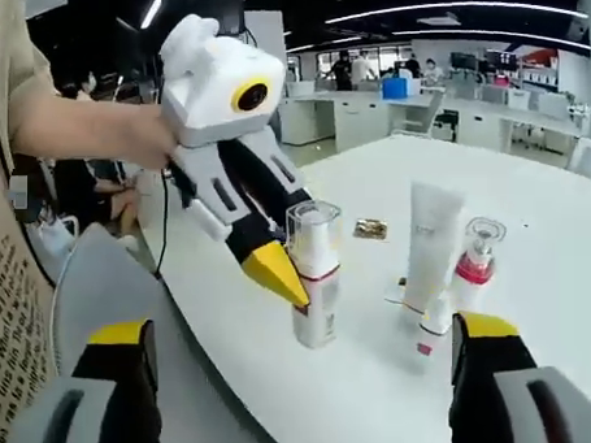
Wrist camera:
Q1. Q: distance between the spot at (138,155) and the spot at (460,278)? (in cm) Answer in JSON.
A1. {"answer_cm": 31.5}

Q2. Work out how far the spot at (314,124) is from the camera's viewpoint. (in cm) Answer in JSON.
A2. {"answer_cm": 385.7}

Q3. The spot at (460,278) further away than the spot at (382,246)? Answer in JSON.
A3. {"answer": false}

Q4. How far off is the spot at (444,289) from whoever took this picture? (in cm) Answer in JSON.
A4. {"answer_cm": 21.7}

